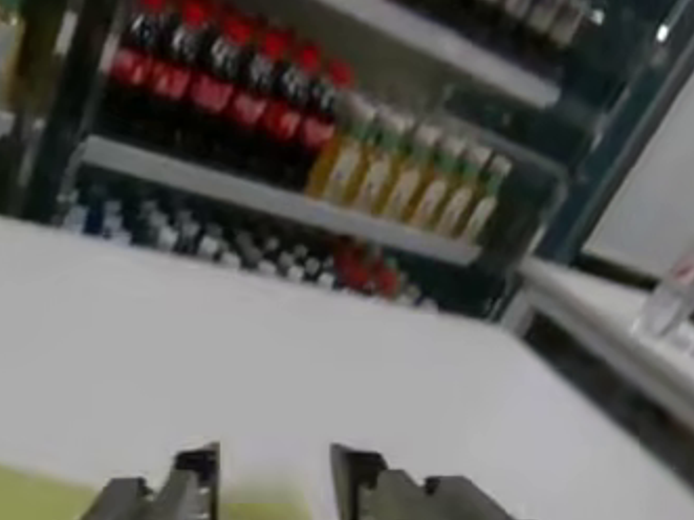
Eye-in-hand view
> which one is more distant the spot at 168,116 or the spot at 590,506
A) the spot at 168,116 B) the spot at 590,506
A
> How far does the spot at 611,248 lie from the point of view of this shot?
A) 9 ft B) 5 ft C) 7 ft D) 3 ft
A
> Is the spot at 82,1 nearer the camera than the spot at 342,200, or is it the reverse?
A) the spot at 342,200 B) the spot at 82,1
B
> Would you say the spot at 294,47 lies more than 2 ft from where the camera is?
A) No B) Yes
B
